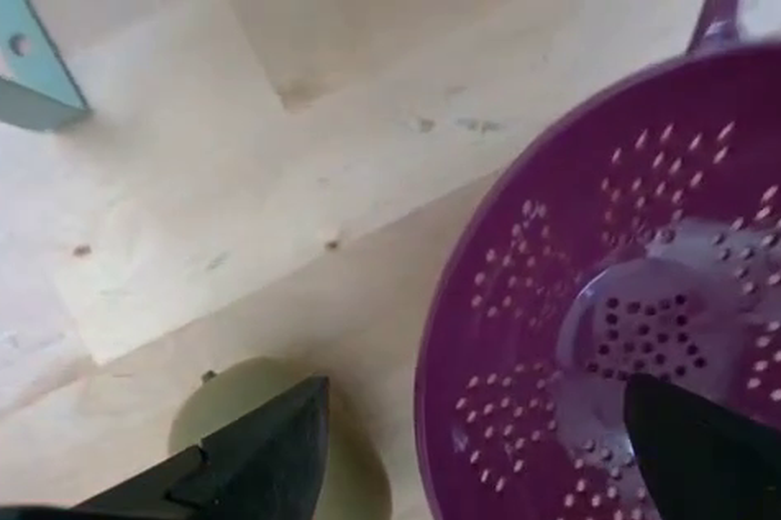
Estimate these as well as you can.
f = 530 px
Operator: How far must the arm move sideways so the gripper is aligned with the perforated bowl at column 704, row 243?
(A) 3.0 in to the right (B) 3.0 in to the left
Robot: A
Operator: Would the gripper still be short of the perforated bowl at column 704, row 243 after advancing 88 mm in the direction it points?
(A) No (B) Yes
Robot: A
